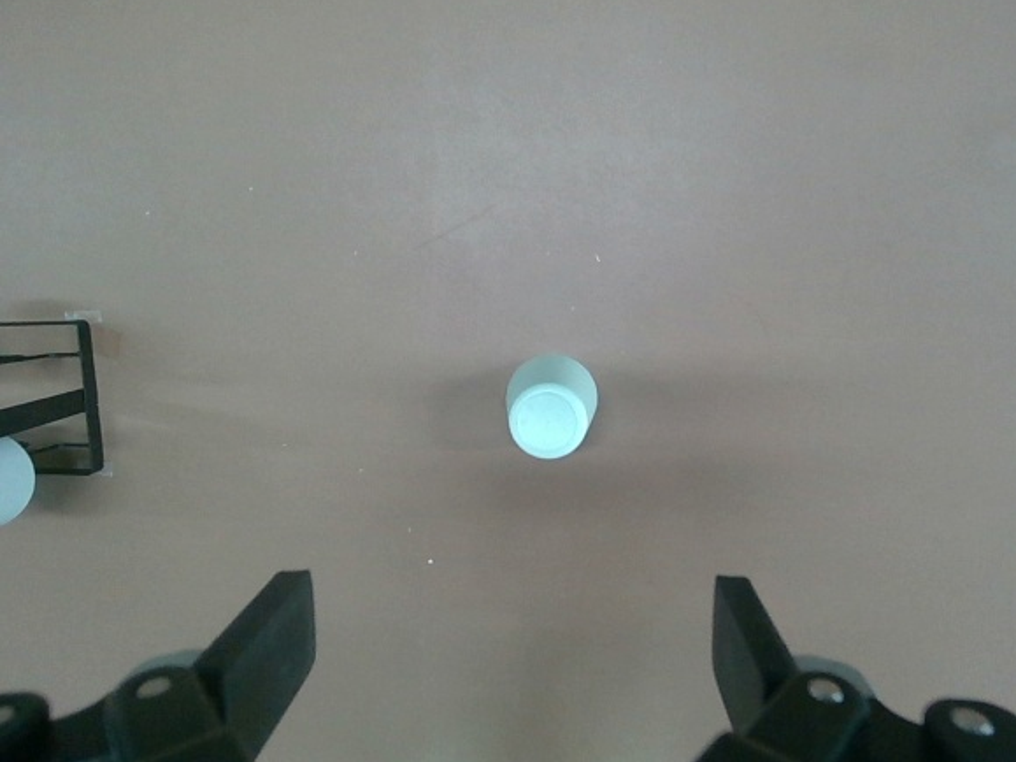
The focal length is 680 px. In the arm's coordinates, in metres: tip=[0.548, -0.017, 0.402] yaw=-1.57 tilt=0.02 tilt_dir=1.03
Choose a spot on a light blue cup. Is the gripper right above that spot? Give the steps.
Light blue cup: pixel (551, 390)
Where the gripper would land: (555, 377)
Offset right in the image ≈ -0.002 m
Offset up in the image ≈ -0.007 m
Image right, in the arm's axes = (cos(yaw), sin(yaw)) = (cos(-1.57), sin(-1.57)) = (0.001, -1.000)
Image up, in the arm's axes = (-sin(yaw), cos(yaw)) = (1.000, 0.001)
Move = offset right * image right + offset up * image up = -0.002 * (0.001, -1.000) + (-0.007) * (1.000, 0.001) = (-0.007, 0.002) m
Goal = tip + move = (0.548, -0.017) + (-0.007, 0.002) = (0.541, -0.015) m
Distance to move = sqrt((-0.007)^2 + 0.002^2) = 0.007 m
Lined up (within 0.02 m)? 0.007 < 0.02, so yes
